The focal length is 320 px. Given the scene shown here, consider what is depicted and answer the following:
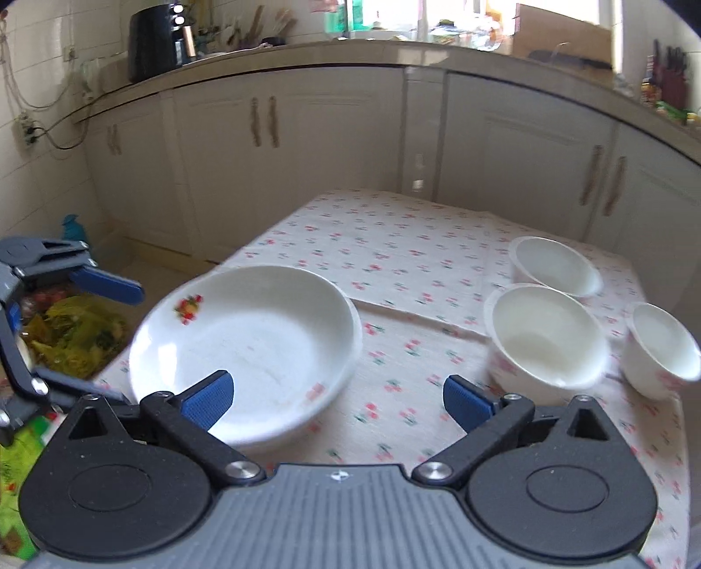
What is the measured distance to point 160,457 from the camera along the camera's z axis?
55 mm

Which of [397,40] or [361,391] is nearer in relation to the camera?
[361,391]

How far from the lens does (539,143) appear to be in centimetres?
53.2

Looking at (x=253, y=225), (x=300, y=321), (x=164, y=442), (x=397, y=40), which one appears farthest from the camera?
(x=253, y=225)

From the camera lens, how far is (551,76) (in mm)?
399

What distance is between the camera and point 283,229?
0.46m

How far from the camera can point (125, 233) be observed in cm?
139.1

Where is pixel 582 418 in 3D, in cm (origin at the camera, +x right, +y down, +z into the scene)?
(7.0, 3.4, 7.0)

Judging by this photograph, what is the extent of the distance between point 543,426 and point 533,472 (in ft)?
0.10

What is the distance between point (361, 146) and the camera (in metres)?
0.72

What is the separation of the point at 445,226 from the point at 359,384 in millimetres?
307

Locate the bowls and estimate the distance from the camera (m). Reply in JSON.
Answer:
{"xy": [548, 337], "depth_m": 0.254}

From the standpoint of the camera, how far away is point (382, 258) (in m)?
0.40

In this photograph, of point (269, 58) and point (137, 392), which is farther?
point (269, 58)

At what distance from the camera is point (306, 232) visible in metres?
0.45

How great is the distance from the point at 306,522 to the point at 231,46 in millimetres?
1540

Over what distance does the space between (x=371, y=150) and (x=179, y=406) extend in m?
0.74

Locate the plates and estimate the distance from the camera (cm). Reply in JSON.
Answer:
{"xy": [246, 346], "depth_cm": 27.2}

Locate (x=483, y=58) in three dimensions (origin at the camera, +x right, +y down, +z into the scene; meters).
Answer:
(0.268, -0.451, 0.441)
